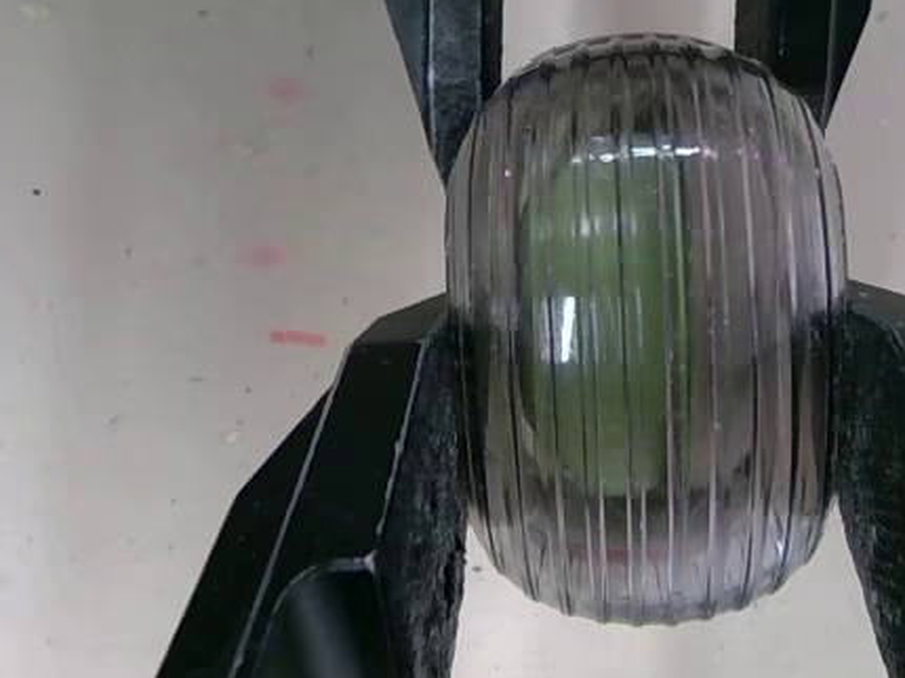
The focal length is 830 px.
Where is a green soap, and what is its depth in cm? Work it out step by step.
Location: (609, 310)
Edges: (602, 154), (602, 491)
Size in pixels = 491 - 154 = 337 px
Physical size ≈ 3.4 cm
Depth = focal length · physical size / size in pixels = 830 · 3.4 / 337 = 8.4 cm
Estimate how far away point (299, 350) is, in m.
0.182
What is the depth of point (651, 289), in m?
0.080
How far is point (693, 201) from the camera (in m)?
0.081
